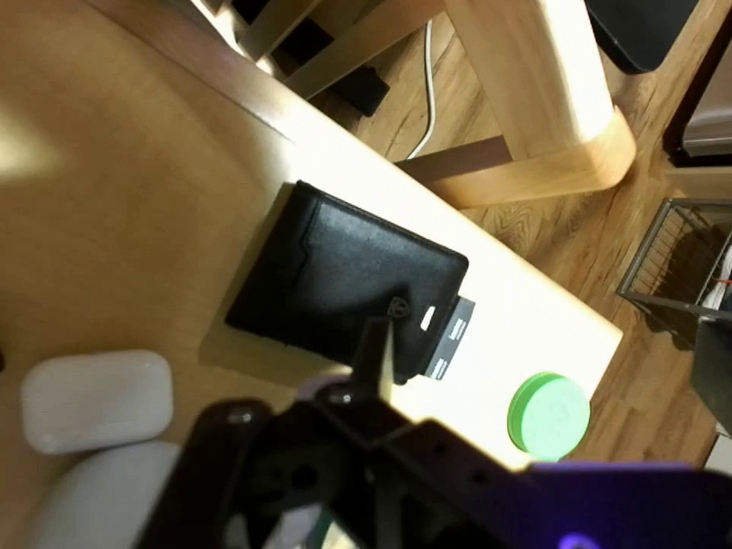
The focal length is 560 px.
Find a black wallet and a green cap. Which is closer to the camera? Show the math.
Black wallet: pixel (345, 269), depth ≈ 31.5 cm
Green cap: pixel (549, 412), depth ≈ 39.5 cm
Depths: 31.5 < 39.5
Closer to the camera: black wallet
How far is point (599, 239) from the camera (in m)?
1.52
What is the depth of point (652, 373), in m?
1.72
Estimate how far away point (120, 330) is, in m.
0.27
